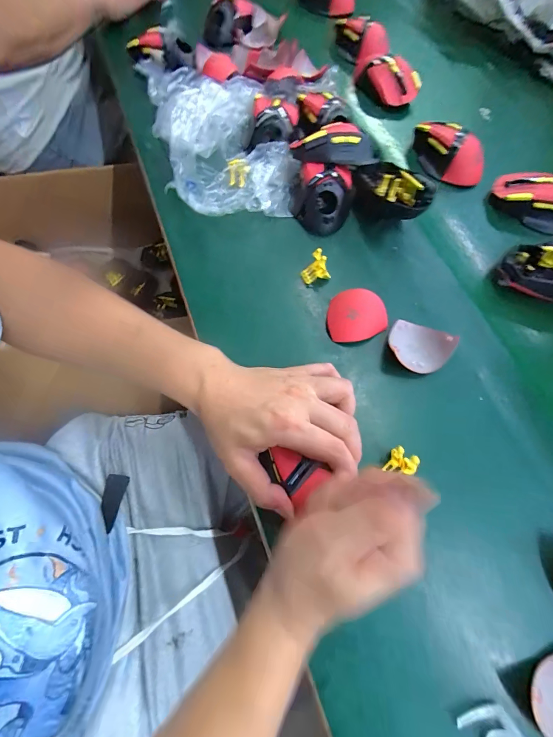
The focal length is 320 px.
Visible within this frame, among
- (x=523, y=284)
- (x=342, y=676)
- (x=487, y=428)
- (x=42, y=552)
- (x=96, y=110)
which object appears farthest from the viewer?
(x=96, y=110)

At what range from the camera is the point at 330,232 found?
392 millimetres

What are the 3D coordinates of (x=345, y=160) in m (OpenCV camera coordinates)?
(0.083, -0.249, 0.384)

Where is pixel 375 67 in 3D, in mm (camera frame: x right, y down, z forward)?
(151, -461, 491)

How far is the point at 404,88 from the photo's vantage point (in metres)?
0.480

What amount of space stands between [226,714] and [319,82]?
2.229 feet

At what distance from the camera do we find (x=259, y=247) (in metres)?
0.390

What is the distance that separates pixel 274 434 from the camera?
24.4 cm

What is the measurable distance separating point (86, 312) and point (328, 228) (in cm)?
28.1

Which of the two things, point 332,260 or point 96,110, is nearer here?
point 332,260

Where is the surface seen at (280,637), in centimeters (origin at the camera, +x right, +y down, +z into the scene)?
(0.2, 16.0, 19.1)

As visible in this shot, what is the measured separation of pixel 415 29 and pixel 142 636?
1070mm

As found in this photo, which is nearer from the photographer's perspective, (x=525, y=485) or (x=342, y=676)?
(x=342, y=676)

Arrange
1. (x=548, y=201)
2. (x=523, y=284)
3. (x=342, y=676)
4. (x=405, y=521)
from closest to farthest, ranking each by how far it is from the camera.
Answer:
1. (x=405, y=521)
2. (x=342, y=676)
3. (x=523, y=284)
4. (x=548, y=201)

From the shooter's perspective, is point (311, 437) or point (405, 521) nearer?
point (405, 521)

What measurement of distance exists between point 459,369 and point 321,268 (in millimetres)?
178

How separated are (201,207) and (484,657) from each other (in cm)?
52.2

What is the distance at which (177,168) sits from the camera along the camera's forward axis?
408 mm

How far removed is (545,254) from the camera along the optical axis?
0.370 meters

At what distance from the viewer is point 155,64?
0.475m

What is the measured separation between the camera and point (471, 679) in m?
0.244

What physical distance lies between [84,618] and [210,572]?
0.487 feet

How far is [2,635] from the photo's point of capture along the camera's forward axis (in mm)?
226
